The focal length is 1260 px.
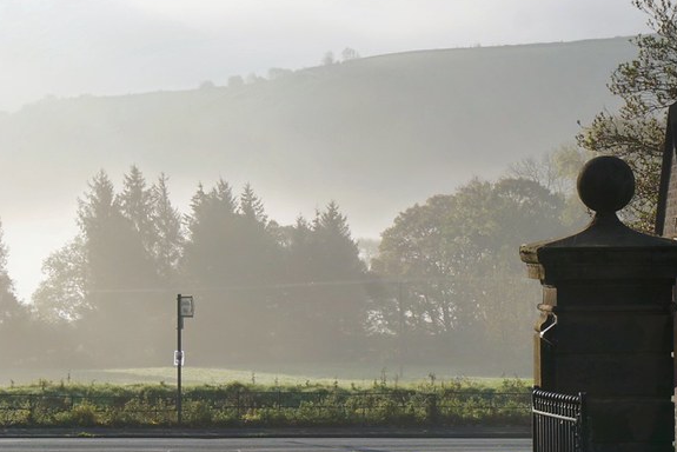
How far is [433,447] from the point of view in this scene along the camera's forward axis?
30.8 meters

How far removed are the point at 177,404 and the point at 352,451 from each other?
892 cm

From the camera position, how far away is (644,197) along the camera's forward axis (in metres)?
34.5

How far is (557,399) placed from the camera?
813 cm

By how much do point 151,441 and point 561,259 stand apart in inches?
979

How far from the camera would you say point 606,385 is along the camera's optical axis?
8.51 m

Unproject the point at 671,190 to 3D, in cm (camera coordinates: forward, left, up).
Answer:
(2449, -630, 68)

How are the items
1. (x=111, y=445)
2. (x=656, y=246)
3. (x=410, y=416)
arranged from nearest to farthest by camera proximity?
(x=656, y=246), (x=111, y=445), (x=410, y=416)

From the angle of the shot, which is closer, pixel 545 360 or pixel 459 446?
pixel 545 360

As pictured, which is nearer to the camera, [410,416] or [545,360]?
[545,360]

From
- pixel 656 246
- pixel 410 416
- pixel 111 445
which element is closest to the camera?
pixel 656 246

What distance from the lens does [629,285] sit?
852 centimetres

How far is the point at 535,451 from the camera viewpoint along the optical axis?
8819mm

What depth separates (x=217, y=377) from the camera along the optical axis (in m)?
68.8

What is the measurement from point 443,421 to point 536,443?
2893 centimetres

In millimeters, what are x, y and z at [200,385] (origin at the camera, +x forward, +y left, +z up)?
(45542, 5016, -5817)

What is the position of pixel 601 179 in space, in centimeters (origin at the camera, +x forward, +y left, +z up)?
(891, -181, 32)

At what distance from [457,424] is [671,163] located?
1491 centimetres

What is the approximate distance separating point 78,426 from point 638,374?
29.1m

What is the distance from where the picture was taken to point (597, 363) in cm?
852

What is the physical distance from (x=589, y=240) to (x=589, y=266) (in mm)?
215

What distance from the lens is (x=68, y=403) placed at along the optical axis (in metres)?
37.7

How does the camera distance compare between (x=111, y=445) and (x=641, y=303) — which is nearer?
(x=641, y=303)
